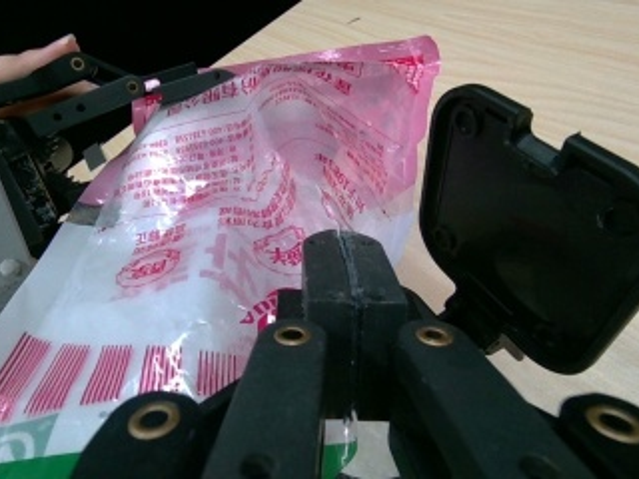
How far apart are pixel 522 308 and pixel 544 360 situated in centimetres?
1.7

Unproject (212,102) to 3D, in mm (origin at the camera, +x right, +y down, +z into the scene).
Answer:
(-46, -58, 182)

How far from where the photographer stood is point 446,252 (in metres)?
0.164

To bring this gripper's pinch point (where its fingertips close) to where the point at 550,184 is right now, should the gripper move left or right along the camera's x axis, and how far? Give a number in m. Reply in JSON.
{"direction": "right", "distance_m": 0.053}

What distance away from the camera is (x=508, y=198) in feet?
0.407

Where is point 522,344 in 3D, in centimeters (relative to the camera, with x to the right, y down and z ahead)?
(6.5, 3.4, 14.2)

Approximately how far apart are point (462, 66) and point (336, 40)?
0.485ft

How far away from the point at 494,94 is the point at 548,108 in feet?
0.802

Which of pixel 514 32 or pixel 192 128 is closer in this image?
pixel 192 128

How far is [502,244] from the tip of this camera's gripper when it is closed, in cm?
5.7

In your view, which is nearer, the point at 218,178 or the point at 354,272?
the point at 354,272

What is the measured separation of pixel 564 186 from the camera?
10.5 cm

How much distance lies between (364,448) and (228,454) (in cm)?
18.8

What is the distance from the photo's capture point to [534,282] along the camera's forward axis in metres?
0.129

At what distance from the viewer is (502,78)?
0.351 metres

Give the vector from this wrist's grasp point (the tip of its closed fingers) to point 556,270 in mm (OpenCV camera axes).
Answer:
(59, 0, 6)

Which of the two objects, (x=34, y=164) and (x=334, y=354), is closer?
(x=334, y=354)

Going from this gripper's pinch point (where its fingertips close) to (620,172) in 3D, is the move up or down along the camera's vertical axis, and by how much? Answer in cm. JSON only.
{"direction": "up", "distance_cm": 2.2}

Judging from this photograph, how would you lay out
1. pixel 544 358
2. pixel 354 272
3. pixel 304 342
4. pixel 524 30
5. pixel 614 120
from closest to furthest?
pixel 304 342
pixel 354 272
pixel 544 358
pixel 614 120
pixel 524 30

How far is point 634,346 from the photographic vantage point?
0.216 metres

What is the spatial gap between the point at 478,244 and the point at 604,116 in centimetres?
22.6

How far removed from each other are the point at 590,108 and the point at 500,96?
24.7cm

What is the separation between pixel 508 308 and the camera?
5.72 inches

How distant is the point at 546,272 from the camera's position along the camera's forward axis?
0.403 feet

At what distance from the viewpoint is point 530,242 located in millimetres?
124

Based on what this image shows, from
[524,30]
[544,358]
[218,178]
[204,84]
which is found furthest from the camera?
[524,30]

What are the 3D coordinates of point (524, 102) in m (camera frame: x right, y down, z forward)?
(0.152, -0.102, 0.330)
